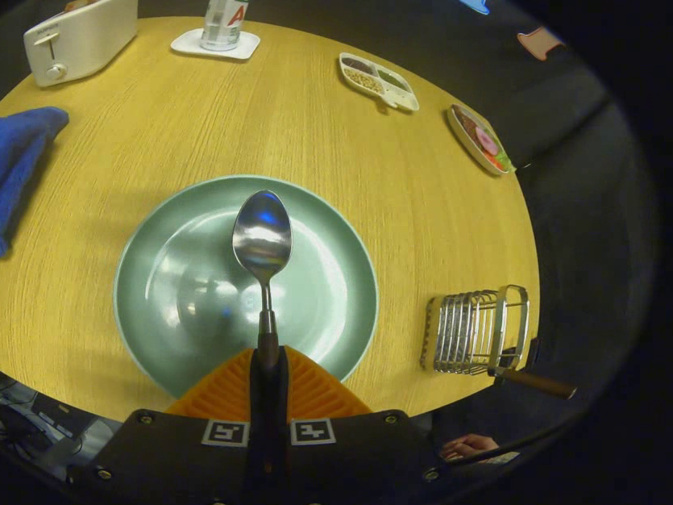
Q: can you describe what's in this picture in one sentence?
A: a gripper holds a metal spoon over a green plate on a wooden table, with a toaster-like white appliance, a blue cloth, a can, small food dishes and a wire holder around it.
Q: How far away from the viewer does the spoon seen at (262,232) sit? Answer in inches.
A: 5.6 inches
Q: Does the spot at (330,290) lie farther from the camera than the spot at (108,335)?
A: yep
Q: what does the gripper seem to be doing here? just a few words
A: moving a spoon over a plate
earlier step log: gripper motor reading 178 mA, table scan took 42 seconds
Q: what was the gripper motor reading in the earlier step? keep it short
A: 178 mA
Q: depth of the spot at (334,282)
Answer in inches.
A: 8.8 inches
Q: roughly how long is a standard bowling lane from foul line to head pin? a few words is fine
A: about 60 feet (18 metres)
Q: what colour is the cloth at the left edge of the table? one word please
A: blue
